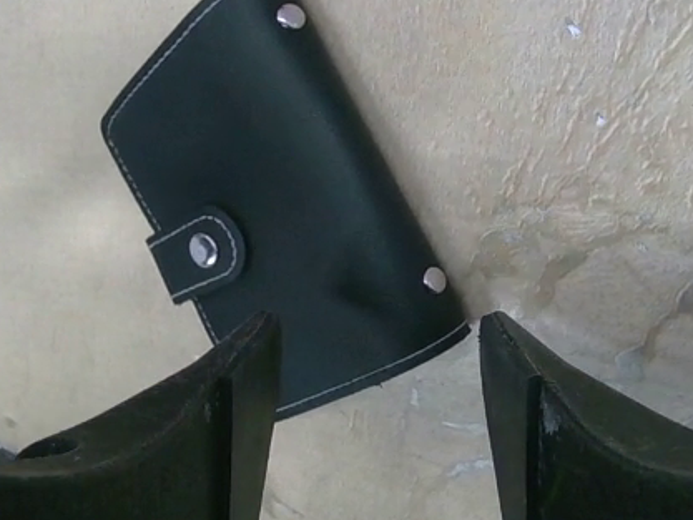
1. Find the depth of point (499, 251). Measure in mm. Format: JSON
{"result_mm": 158}
2. Distance of point (653, 321) from the lens? Measure in mm. Format: JSON
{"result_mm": 142}
3. If I drew a straight line from point (604, 10) to point (499, 251), how long would it be? Measure in mm. Format: JSON
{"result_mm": 58}
4. How far is it from point (374, 298) over to point (617, 348)? Measure in mm. Format: JSON
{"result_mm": 59}
